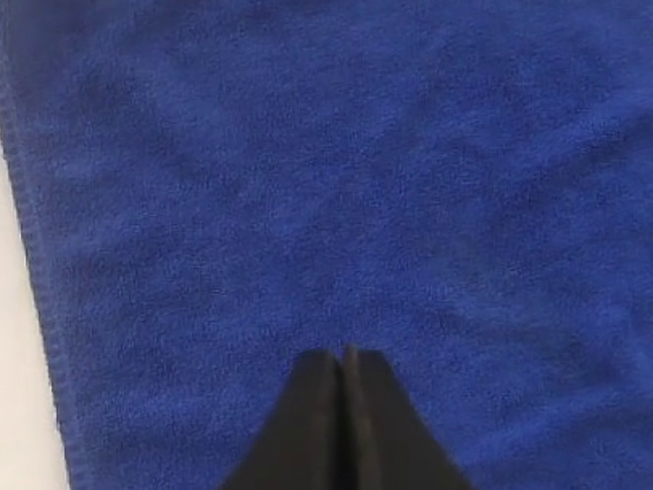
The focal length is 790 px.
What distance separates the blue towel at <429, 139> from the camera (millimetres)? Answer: About 306 millimetres
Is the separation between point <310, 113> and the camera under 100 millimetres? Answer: No
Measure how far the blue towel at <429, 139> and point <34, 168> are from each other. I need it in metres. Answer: About 0.147 metres
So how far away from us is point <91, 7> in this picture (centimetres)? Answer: About 30.3 centimetres
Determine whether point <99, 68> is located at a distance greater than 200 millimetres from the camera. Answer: Yes
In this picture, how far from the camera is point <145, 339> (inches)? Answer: About 10.8 inches
